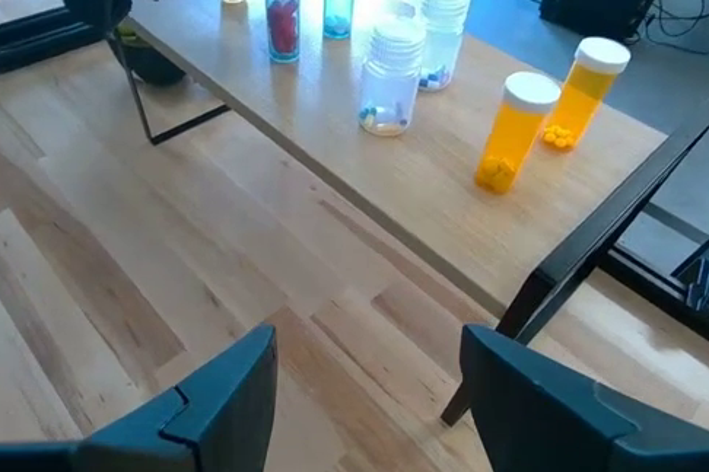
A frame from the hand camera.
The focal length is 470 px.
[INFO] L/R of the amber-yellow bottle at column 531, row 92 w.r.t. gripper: right
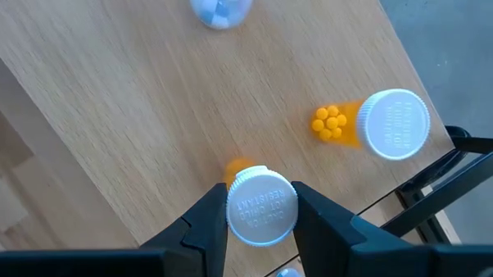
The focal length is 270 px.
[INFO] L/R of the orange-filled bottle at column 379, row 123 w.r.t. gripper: right
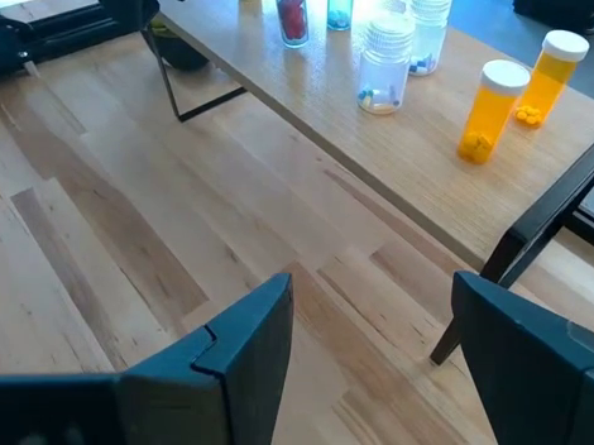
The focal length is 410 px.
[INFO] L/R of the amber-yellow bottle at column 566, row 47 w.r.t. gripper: right
